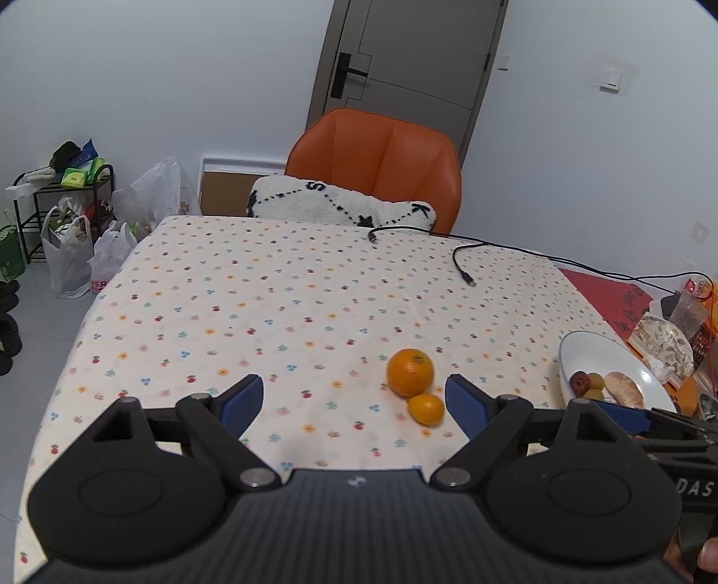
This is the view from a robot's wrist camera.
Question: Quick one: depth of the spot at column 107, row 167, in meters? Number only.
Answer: 1.221

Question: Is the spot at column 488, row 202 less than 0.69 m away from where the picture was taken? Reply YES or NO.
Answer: NO

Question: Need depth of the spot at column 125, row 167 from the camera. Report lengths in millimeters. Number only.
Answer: 1324

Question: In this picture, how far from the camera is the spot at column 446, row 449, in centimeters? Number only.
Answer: 22.6

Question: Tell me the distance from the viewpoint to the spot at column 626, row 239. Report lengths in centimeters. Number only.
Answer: 79.9

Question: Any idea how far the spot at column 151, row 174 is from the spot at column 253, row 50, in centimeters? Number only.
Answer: 74.0

